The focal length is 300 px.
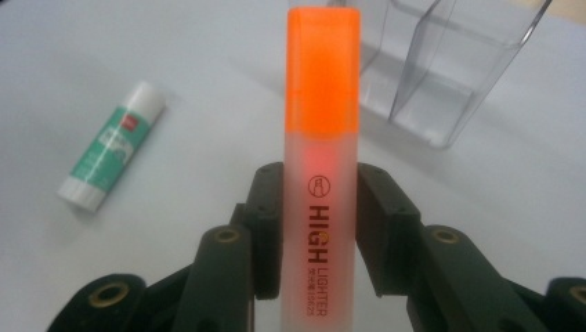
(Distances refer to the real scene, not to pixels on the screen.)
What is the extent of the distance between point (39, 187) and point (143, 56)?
0.14 metres

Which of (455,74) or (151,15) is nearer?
(455,74)

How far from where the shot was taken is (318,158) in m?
0.08

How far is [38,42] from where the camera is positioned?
29.1cm

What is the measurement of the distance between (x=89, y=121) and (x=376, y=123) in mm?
225

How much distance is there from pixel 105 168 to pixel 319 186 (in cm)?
17.7

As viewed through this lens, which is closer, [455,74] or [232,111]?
[455,74]

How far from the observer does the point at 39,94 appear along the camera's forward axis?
0.26 metres

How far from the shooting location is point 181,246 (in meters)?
0.19

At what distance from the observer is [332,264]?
0.264 ft

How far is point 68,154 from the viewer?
0.745 feet

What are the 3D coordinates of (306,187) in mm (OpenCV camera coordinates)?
(4, 6, 79)

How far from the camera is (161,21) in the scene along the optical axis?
28.7 cm

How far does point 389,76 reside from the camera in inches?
9.00

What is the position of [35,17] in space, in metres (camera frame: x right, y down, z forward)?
(-0.266, -0.154, 0.309)

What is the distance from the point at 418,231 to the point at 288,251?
0.109 ft

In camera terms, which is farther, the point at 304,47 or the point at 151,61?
the point at 151,61

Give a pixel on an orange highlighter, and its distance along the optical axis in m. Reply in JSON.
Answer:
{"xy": [322, 180], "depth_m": 0.079}
